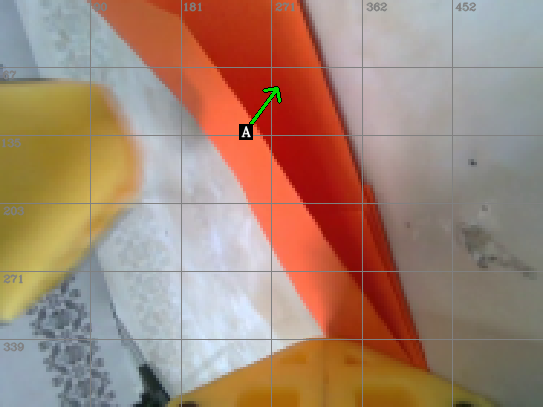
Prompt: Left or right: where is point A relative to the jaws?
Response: Left.

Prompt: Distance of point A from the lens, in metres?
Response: About 0.078 m.

